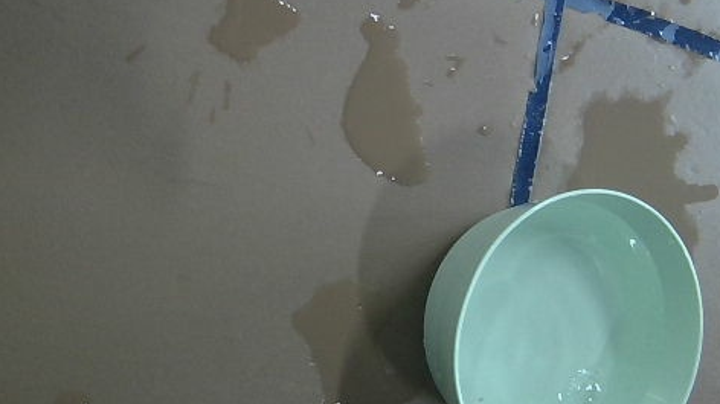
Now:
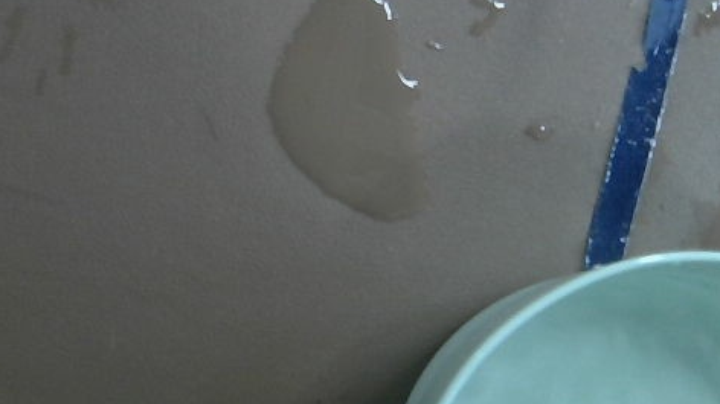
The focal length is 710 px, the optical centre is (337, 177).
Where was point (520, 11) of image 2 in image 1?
[472, 62]
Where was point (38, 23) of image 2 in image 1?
[209, 79]
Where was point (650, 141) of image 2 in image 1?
[540, 132]
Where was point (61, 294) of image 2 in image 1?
[231, 243]
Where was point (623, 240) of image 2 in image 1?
[529, 188]
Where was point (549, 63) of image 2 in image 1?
[488, 90]
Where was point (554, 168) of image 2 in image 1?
[493, 150]
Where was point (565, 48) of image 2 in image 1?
[495, 81]
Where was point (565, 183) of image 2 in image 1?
[499, 158]
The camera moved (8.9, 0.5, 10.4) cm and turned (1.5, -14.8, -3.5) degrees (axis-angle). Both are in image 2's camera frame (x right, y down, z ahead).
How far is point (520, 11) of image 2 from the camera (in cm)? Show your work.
Match in image 1: (472, 62)
Lens distortion: small
With the camera's turn undone = (472, 62) rotated by (-1.5, 14.8, 3.5) degrees = (683, 87)
Parallax in x = 683 − 520 = 163 px
Pixels from centre = 683 − 337 = 346 px
Depth = (focal length × move right − pixels from centre × move ahead) / parallax = (710 × 8.9 − 346 × 10.4) / 163 = (6319 − 3598.4) / 163 = 2720.6 / 163 = 16.7 cm
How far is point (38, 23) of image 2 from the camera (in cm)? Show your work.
Match in image 1: (209, 79)
Lens distortion: small
With the camera's turn undone = (209, 79) rotated by (-1.5, 14.8, 3.5) degrees = (399, 97)
Parallax in x = 399 − 38 = 361 px
Pixels from centre = 399 − 337 = 62 px
Depth = (focal length × move right − pixels from centre × move ahead) / parallax = (710 × 8.9 − 62 × 10.4) / 361 = (6319 − 644.8) / 361 = 5674.2 / 361 = 15.7 cm
